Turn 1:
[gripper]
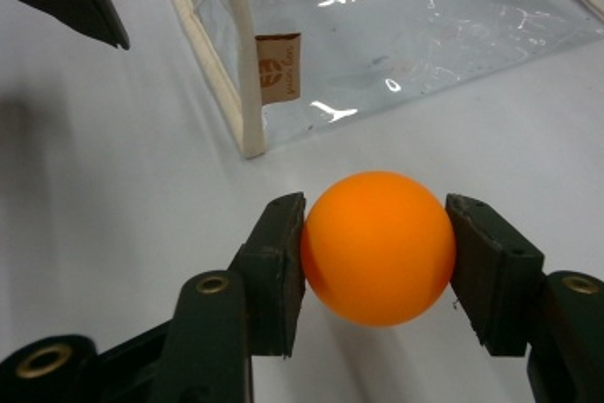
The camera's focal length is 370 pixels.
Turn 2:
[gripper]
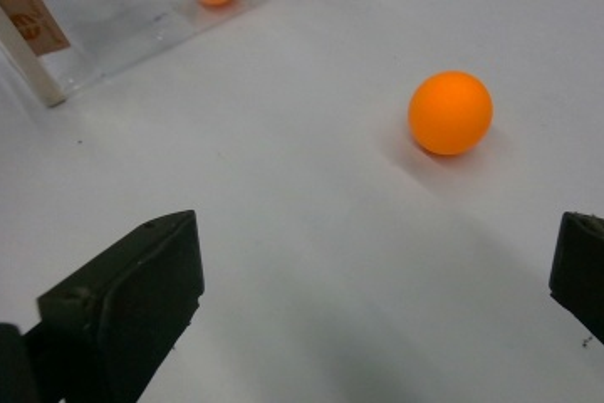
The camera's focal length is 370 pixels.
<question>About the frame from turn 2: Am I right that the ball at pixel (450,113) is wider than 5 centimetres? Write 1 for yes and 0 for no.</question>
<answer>0</answer>
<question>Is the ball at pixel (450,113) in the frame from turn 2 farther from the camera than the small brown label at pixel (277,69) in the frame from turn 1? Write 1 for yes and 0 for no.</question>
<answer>1</answer>
